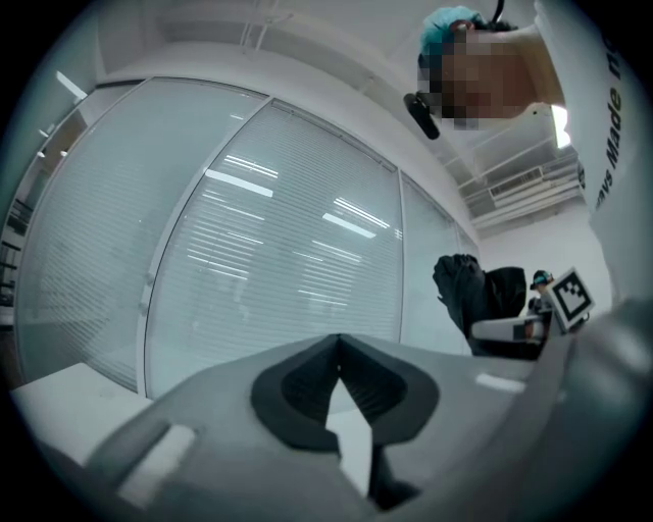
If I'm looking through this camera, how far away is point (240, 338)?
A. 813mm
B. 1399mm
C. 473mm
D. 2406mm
C. 473mm

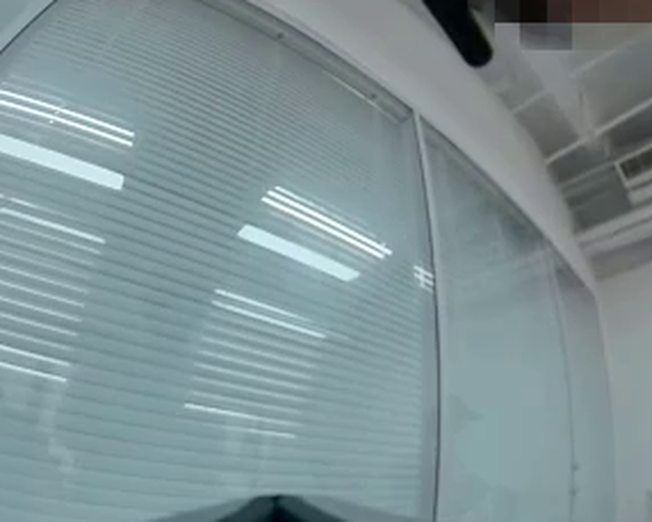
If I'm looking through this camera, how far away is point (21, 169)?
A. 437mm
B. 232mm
A. 437mm

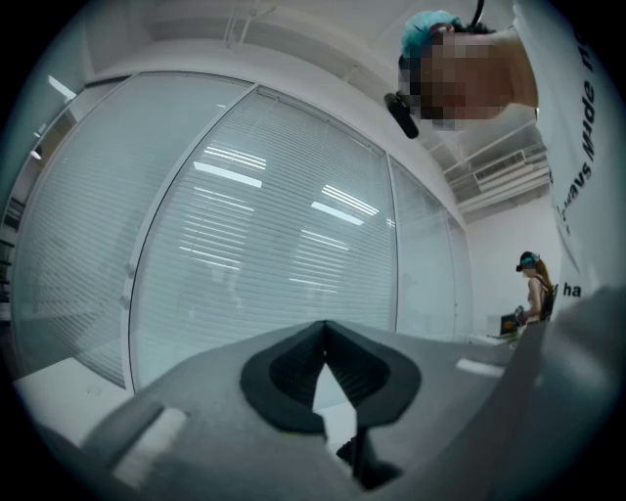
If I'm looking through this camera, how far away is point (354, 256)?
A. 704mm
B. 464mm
A. 704mm

